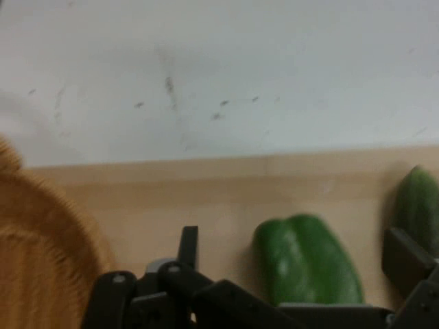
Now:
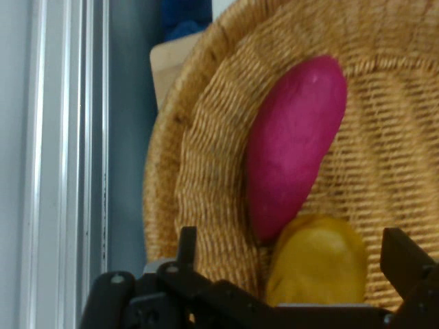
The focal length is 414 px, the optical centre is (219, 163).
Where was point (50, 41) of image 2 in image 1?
out of view
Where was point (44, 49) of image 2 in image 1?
out of view
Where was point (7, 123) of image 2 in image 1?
out of view
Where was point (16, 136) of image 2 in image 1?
out of view
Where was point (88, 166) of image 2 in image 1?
out of view
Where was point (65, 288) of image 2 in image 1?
out of view
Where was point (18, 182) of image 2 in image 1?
out of view
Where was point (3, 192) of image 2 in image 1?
out of view
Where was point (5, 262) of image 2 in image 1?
out of view
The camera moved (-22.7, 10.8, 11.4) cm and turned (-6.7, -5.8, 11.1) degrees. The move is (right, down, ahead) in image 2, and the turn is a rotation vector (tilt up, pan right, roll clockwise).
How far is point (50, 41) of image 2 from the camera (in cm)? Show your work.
In image 1: out of view, so can't triangulate
Depth by eye ≈ 37.4 cm
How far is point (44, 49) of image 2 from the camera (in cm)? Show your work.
In image 1: out of view, so can't triangulate
Depth by eye ≈ 37.3 cm
